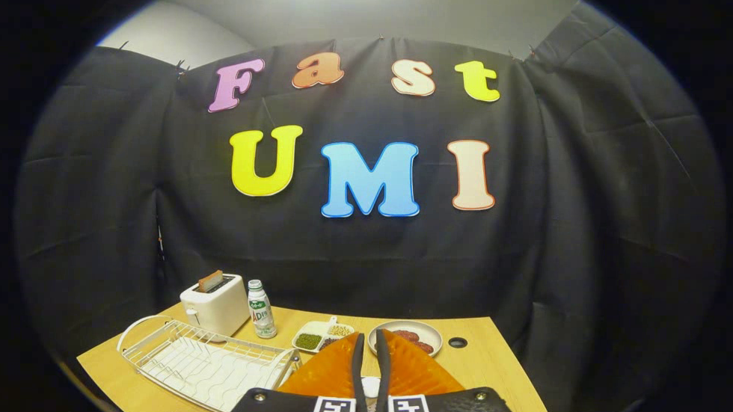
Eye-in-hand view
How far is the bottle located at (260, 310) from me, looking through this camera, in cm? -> Depth: 55.0 cm.
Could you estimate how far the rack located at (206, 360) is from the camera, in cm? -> Roughly 38.8 cm.
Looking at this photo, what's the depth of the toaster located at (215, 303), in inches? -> That's 19.6 in.
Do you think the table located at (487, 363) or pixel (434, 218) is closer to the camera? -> Closer: the table located at (487, 363)
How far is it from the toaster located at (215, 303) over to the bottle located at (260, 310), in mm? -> About 129 mm apart.
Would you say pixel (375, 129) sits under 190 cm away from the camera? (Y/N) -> Y
